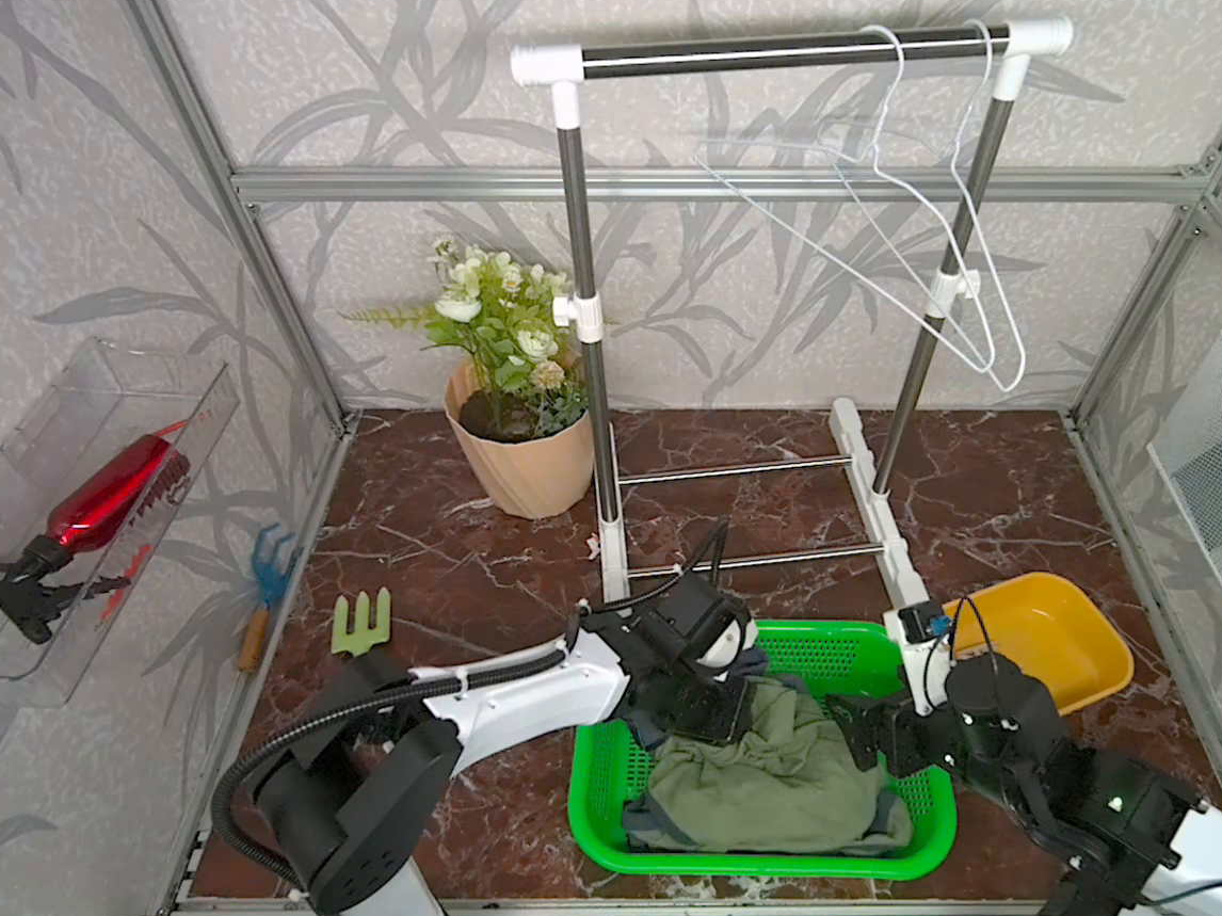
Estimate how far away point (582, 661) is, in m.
0.596
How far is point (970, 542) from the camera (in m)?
1.081
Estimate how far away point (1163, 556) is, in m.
1.093
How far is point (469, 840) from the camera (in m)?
0.830
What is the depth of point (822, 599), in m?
1.022
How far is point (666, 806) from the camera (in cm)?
77.9
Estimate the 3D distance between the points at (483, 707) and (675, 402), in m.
0.810
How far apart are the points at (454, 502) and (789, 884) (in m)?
0.662
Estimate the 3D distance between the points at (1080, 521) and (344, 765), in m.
0.993
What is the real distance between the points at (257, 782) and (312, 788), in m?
0.038
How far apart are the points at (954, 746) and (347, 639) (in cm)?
72.1
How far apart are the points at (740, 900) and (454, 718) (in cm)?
47.7
